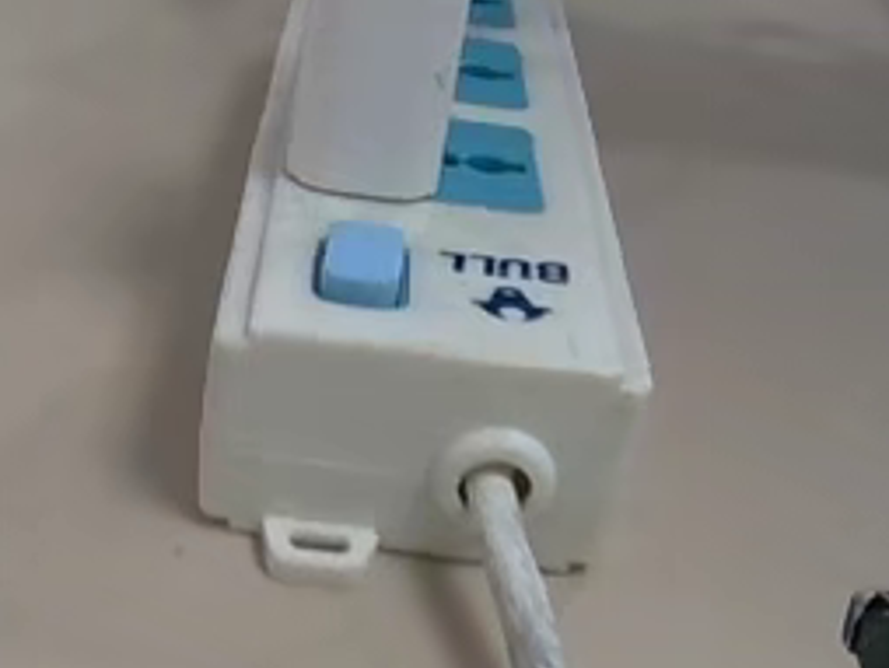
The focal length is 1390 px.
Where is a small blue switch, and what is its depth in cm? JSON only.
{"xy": [355, 267], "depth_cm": 18.9}
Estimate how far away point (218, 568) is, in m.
0.201
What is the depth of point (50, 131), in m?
0.303
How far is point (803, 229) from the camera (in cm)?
30.3
